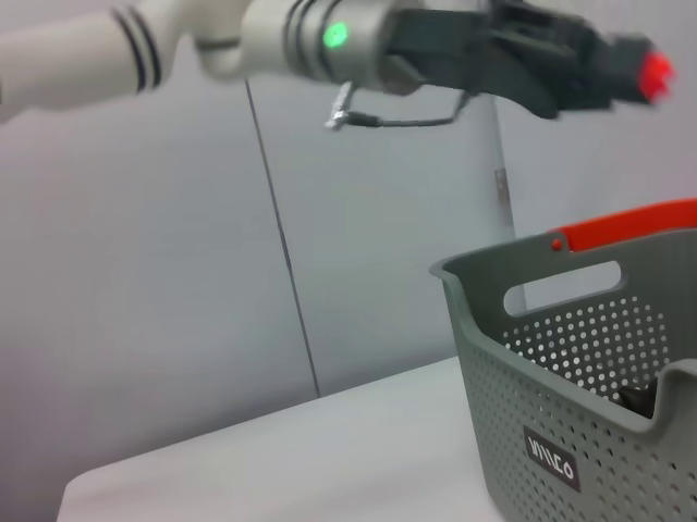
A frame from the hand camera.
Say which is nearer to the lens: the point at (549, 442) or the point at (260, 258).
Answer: It's the point at (549, 442).
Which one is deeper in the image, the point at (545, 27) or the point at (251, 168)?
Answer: The point at (251, 168), by depth.
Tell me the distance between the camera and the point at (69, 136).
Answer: That's 0.726 metres.
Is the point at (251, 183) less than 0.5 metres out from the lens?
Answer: No.
